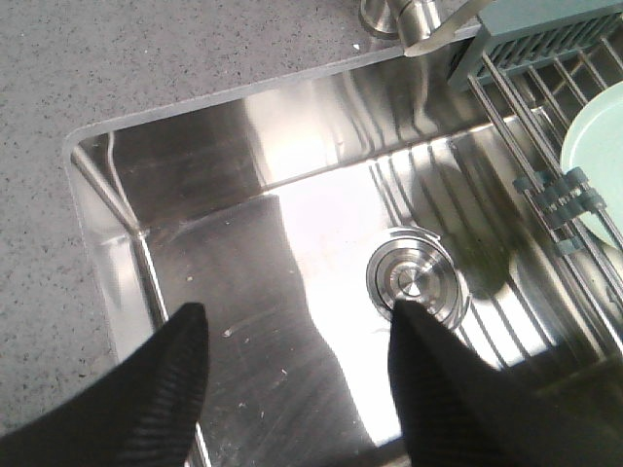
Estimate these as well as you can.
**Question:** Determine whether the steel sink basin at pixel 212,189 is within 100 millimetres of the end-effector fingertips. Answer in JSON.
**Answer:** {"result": false}

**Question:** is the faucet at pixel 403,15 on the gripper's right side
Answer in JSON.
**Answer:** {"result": true}

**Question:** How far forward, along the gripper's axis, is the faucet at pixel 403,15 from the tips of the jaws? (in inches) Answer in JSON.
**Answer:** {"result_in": 10.3}

